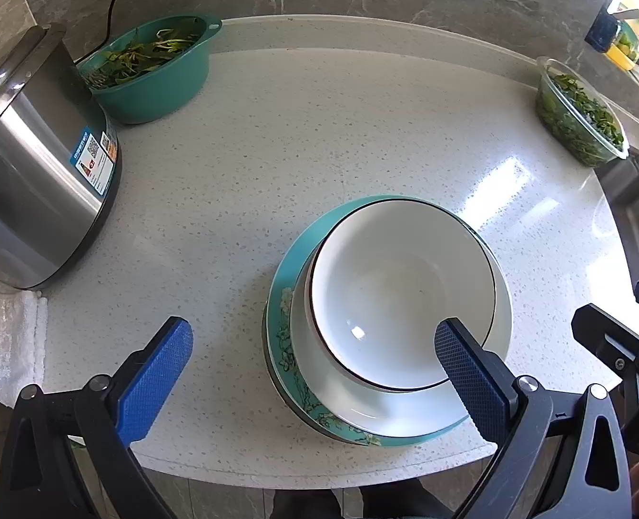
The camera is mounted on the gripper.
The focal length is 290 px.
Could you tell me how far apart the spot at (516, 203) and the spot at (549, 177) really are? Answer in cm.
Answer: 12.1cm.
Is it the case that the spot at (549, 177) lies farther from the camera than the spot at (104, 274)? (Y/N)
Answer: Y.
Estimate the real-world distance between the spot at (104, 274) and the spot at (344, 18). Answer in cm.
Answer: 51.1cm.
